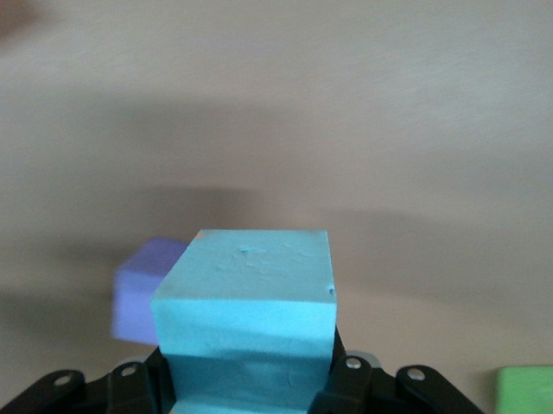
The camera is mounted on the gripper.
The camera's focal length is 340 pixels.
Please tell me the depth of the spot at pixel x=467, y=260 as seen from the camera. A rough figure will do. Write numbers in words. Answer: eleven inches
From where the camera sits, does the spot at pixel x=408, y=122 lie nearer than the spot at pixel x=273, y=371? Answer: no
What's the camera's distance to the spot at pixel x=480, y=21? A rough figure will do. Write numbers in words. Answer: nine inches
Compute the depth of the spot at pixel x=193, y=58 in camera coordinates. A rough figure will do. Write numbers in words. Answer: nine inches
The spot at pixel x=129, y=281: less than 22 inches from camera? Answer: yes
